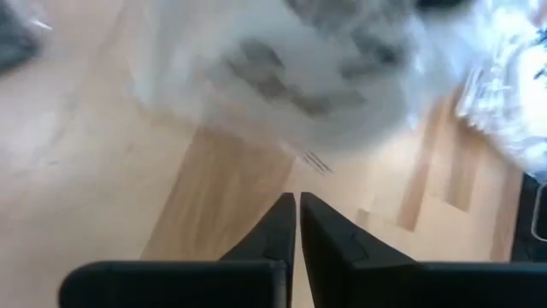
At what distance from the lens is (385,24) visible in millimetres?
159

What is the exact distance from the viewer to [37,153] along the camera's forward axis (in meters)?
0.091

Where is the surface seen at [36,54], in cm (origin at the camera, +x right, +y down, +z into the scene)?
(-8.1, -3.5, 9.2)

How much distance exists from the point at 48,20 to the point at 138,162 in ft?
0.186

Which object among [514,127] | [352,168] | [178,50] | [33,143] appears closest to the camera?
[33,143]

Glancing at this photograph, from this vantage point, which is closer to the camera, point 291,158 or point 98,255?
point 98,255

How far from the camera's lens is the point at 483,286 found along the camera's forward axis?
0.035 meters

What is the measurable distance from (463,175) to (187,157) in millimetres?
172

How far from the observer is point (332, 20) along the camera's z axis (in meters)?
0.143

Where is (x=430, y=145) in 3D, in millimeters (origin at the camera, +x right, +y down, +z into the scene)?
(94, -7, 167)

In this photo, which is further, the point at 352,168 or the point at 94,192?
the point at 352,168

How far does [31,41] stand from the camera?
9.2cm

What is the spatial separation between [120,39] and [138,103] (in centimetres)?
2.5

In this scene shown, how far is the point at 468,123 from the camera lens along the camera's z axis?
18.1 centimetres

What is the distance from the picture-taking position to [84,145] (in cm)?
9.6

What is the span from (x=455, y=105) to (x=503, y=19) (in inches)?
2.79

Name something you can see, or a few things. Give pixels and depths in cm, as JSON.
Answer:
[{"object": "packet", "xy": [316, 60], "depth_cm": 13.8}]

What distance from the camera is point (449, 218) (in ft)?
0.558
